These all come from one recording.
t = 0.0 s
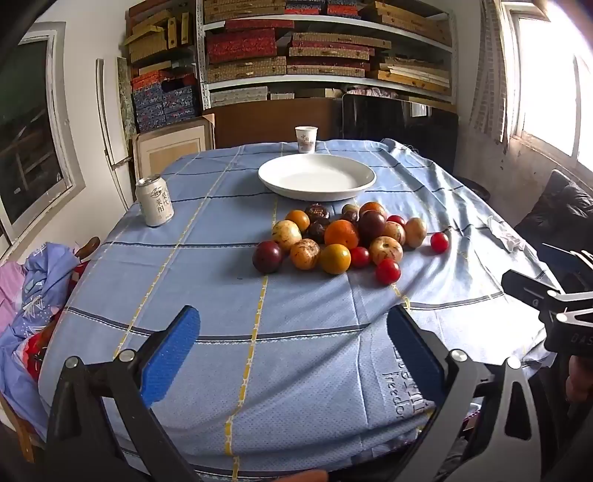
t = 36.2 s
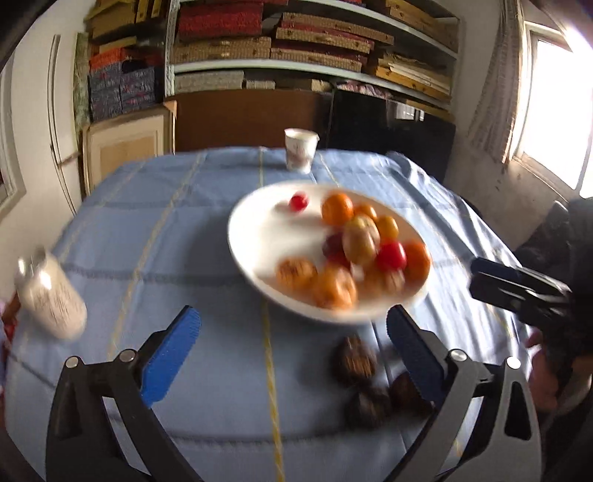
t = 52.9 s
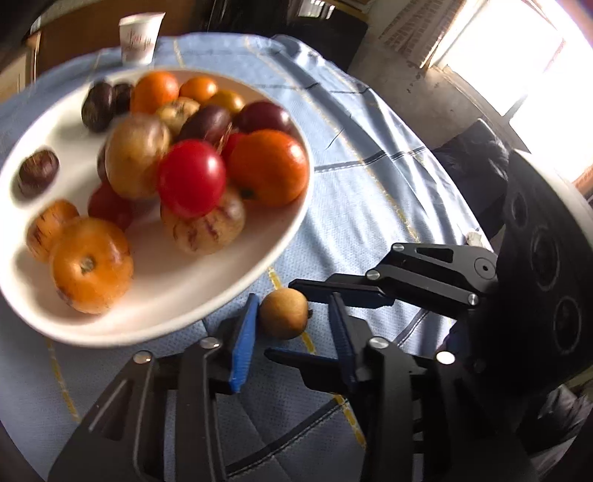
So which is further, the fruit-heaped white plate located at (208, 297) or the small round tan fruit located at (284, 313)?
the small round tan fruit
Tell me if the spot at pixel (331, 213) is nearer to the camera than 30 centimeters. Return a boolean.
true
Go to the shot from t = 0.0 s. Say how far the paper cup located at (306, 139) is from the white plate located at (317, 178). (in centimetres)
23.5 centimeters
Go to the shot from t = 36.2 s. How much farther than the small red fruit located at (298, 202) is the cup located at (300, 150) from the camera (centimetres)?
11.3 centimeters
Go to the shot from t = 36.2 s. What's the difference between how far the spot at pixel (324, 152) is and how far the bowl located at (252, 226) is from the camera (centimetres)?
29.6 centimeters
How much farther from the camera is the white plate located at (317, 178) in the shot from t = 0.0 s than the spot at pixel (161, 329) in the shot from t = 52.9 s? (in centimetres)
45.0 centimeters
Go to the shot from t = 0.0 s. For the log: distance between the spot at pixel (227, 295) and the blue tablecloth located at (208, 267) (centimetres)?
6.5 centimeters
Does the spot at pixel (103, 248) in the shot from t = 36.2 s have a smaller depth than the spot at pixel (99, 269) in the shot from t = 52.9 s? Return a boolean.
false
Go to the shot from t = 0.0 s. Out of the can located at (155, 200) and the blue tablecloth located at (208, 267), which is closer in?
the blue tablecloth
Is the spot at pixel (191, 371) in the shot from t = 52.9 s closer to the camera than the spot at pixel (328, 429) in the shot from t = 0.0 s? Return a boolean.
true
